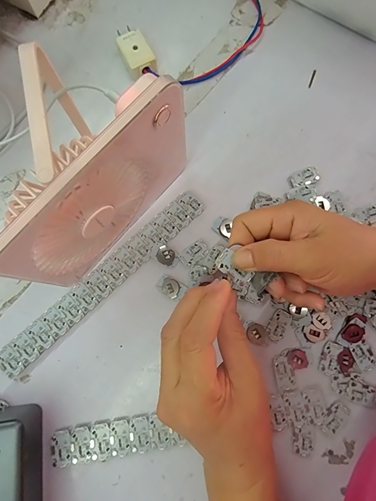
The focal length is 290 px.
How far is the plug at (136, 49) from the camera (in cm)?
34.3
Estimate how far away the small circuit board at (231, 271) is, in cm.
22.3
